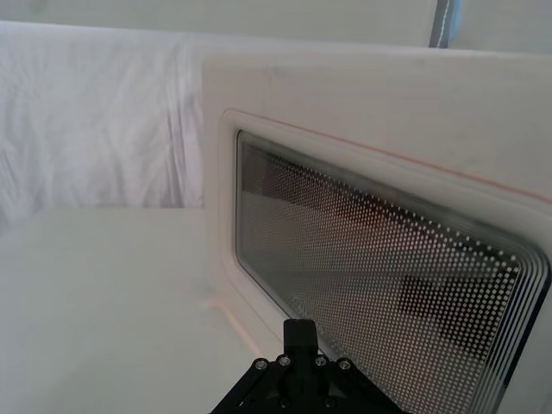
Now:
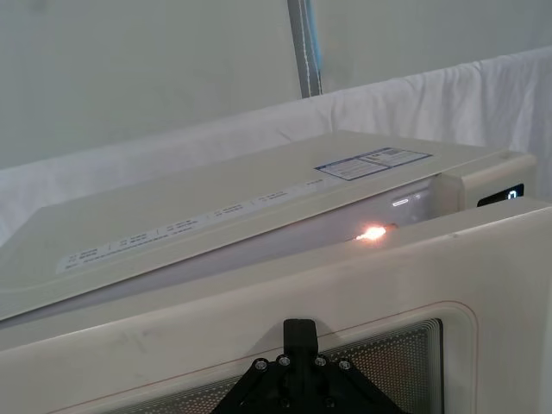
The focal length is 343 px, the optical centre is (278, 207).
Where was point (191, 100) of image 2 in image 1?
[333, 35]
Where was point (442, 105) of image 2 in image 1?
out of view
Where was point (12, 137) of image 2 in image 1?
[192, 25]
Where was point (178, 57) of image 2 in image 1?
out of view
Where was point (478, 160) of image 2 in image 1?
out of view
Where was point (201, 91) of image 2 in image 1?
[343, 29]
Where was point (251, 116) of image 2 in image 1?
[388, 47]
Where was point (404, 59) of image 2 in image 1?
[538, 50]
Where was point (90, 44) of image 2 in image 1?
out of view
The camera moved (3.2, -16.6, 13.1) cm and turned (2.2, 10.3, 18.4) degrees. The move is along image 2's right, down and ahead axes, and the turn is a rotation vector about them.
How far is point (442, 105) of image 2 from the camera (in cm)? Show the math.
Match in image 1: out of view, so can't triangulate
Depth by eye ≈ 67.7 cm
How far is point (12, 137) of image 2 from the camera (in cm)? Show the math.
Match in image 1: (192, 25)
Lens distortion: small
Corrected for the turn = (192, 25) rotated by (-2.2, -10.3, -18.4) degrees = (70, 76)
Parallax in y = 76 − 137 = -61 px
Pixels from centre = 76 − 207 = -131 px
Depth = (focal length × move down − pixels from centre × move ahead) / parallax = (343 × (-16.6) − (-131) × 13.1) / (-61) = (-5693.8 − (-1716.1)) / (-61) = -3977.7 / (-61) = 65.2 cm
